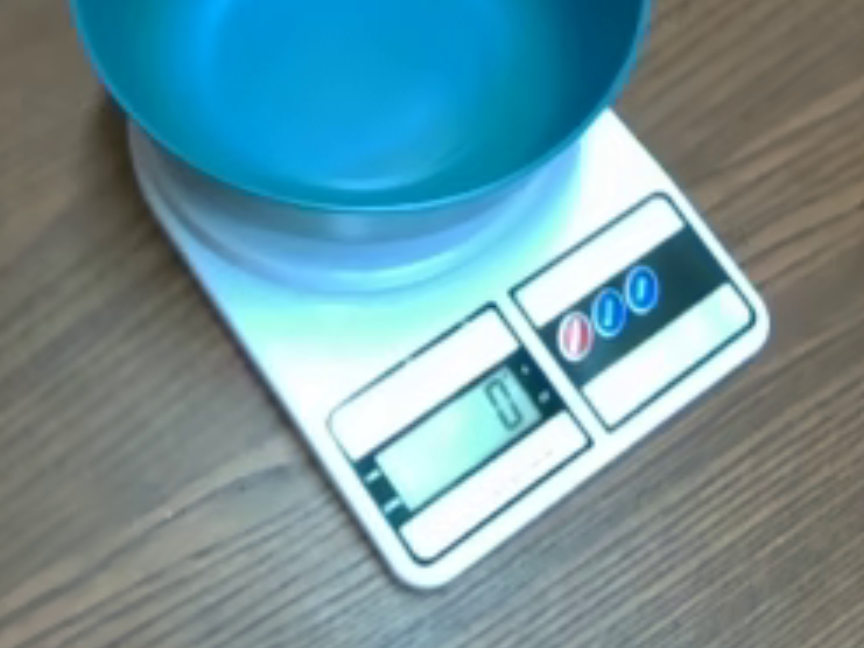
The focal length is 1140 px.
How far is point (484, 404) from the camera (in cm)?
35.8
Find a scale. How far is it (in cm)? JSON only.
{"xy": [477, 352], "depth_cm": 36.3}
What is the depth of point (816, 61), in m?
0.445
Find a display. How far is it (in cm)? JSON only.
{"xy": [477, 422], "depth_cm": 35.6}
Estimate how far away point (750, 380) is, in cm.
38.8
